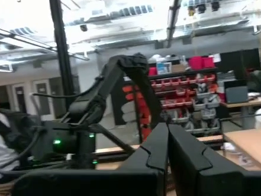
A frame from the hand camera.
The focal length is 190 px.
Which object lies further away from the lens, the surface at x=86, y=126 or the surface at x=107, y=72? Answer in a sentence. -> The surface at x=107, y=72 is the more distant one.
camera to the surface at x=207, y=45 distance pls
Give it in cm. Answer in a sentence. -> That's 392 cm.
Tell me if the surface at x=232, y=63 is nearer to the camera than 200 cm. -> No.
